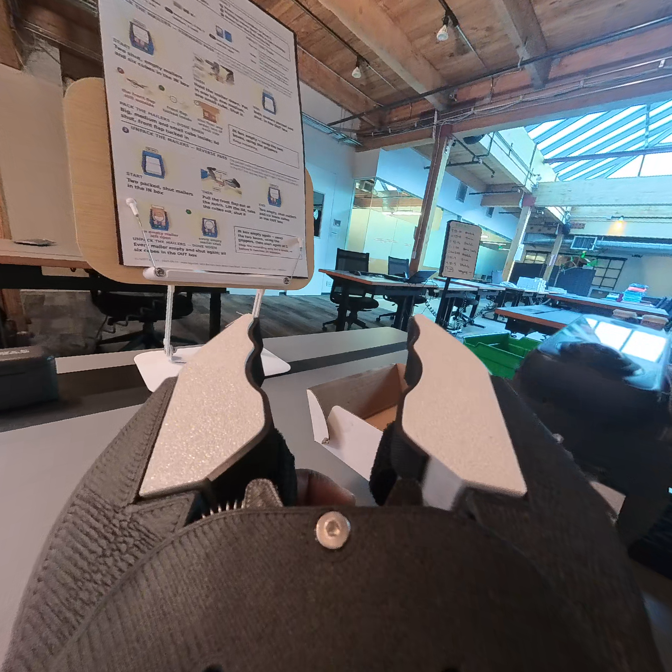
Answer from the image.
From where the camera stands, is the dark case near (25, 378) or the grey table near (72, 473) closer?
Options: the dark case | the grey table

the grey table

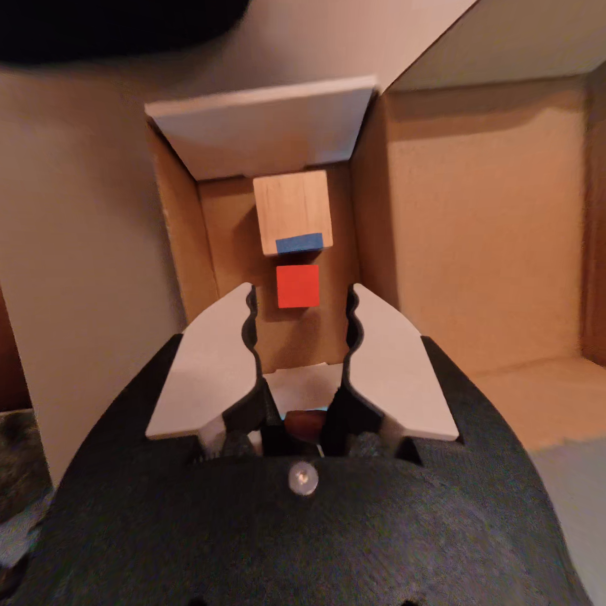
From where the camera stands, is the larger wooden cube near (292, 210) or point (132, 77) closer?
Options: point (132, 77) | the larger wooden cube near (292, 210)

the larger wooden cube near (292, 210)

